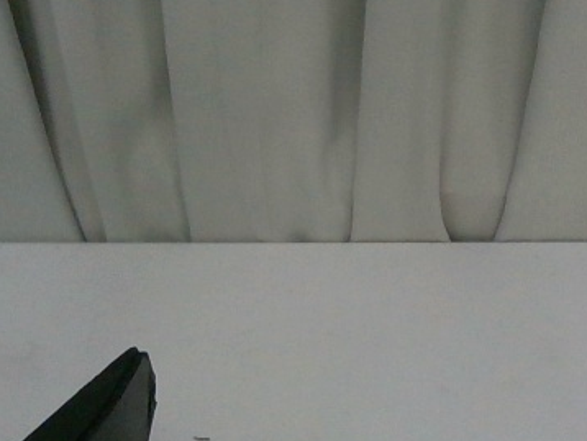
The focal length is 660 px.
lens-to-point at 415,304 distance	52.0 centimetres.
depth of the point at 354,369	46.3 centimetres.
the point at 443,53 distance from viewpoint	46.6 centimetres.
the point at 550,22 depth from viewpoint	44.1 centimetres.
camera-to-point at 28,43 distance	50.2 centimetres.
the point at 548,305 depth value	51.0 centimetres.
